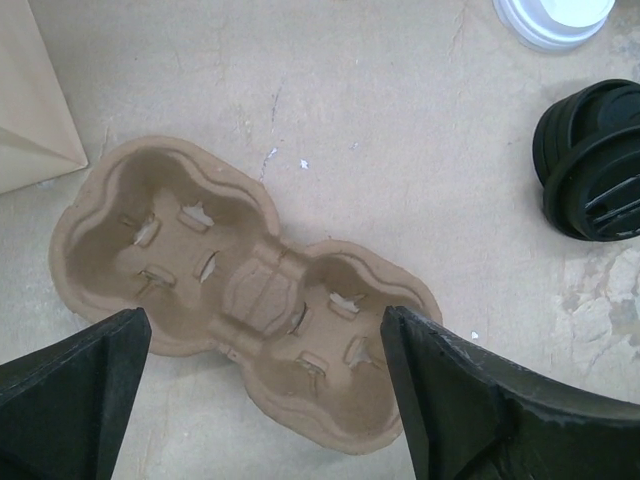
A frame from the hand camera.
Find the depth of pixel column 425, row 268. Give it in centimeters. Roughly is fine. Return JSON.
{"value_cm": 30}

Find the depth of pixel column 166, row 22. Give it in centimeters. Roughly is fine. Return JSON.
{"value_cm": 27}

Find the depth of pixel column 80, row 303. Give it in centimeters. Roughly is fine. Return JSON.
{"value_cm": 20}

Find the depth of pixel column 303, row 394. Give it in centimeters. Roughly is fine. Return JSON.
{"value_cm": 24}

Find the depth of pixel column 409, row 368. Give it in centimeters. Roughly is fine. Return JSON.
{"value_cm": 13}

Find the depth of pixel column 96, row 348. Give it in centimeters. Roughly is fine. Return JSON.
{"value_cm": 10}

